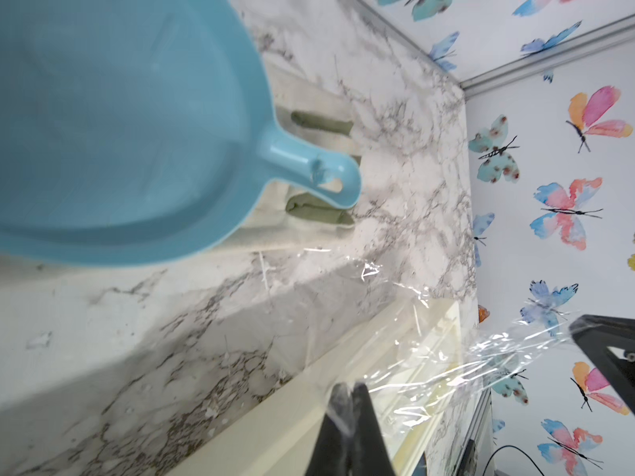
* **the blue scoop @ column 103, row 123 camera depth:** 138 millimeters.
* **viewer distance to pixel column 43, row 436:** 129 millimeters.
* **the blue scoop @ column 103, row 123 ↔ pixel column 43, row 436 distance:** 134 millimeters.
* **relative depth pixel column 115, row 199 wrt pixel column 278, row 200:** -69 millimeters.
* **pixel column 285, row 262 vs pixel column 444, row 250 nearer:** Pixel column 285, row 262.
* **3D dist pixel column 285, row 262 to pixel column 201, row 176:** 89 millimeters.
